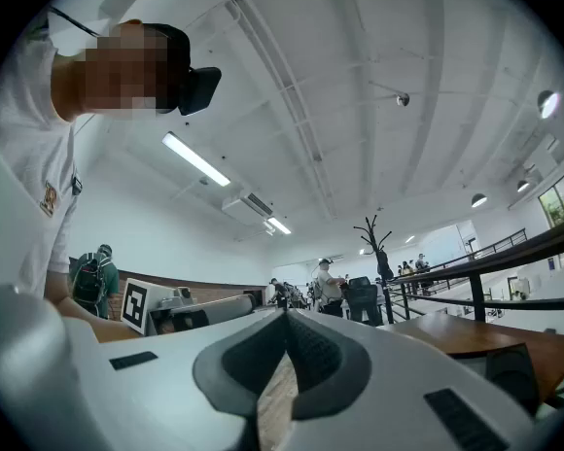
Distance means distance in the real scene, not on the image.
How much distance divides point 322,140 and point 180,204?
12.166 feet

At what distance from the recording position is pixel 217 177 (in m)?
2.513

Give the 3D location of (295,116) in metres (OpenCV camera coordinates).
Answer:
(0.213, -1.837, 2.151)

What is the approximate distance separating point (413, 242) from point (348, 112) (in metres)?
4.768

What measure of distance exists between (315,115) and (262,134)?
3.420ft

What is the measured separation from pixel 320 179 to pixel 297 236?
2.765m

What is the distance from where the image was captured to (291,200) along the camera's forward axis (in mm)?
4344

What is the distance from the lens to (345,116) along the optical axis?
2.311 m

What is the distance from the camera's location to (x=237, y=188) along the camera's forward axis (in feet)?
11.122

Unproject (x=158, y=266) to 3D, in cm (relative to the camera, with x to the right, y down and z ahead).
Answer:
(-265.4, 84.4, 250.8)

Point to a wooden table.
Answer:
(487, 338)

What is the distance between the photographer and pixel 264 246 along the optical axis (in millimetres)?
5918

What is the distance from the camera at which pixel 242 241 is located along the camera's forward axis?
498.1cm

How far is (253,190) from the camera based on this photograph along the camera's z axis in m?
3.158

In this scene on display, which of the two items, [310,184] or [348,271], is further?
[348,271]

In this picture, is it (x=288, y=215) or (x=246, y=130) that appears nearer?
(x=246, y=130)

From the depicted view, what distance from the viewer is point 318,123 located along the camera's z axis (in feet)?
8.024

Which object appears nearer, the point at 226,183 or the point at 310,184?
the point at 226,183
